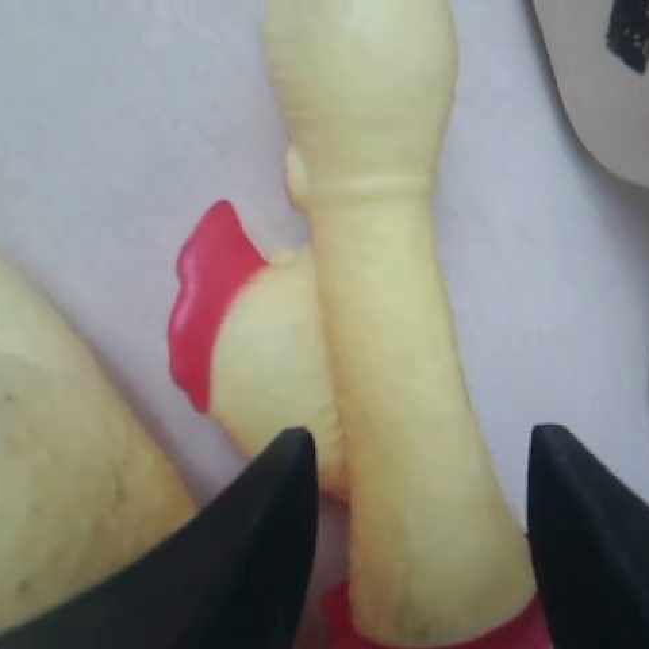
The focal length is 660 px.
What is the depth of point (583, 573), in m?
0.086
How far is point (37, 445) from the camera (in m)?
0.102
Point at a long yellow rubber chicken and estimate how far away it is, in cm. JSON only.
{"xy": [331, 337], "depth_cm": 13.6}
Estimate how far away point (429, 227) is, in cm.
13.2
